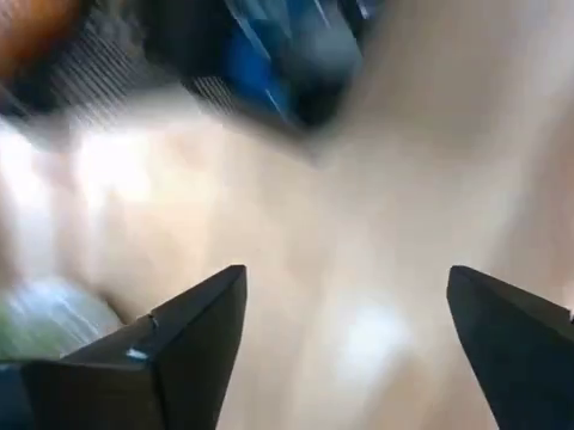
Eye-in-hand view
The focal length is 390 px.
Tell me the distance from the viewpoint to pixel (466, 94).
15.0 cm, roughly.
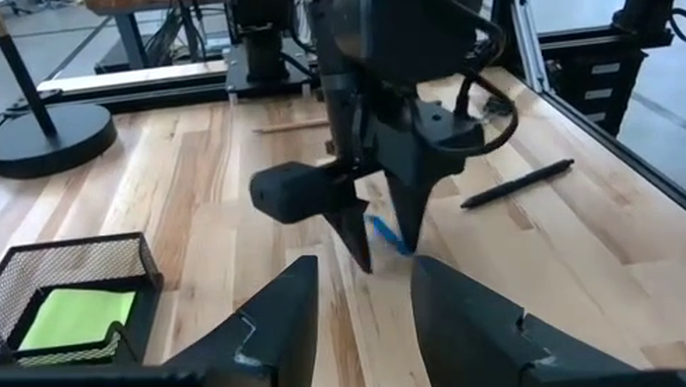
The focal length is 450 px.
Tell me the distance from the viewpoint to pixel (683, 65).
281.9 cm, roughly.
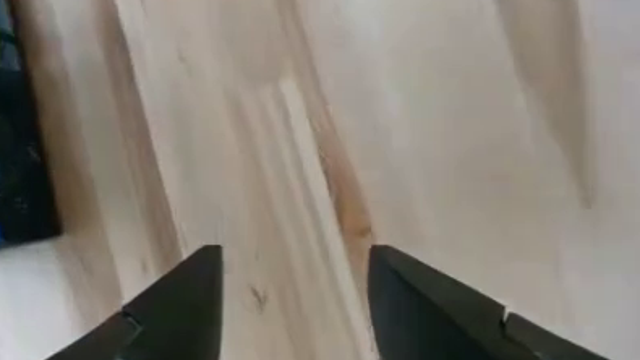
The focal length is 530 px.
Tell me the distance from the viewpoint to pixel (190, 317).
7.1 cm, roughly.
